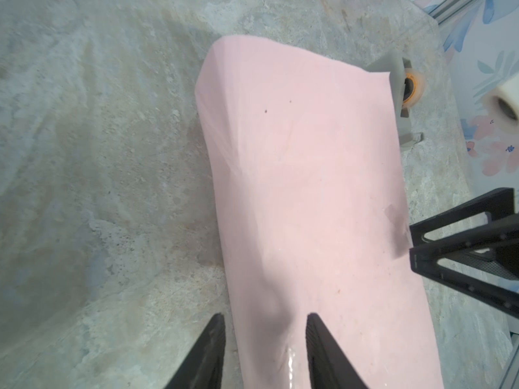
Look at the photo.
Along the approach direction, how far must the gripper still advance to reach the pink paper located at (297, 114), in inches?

3.2 inches

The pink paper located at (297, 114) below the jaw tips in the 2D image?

no

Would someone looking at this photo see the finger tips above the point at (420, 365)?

yes

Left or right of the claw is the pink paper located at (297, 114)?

right

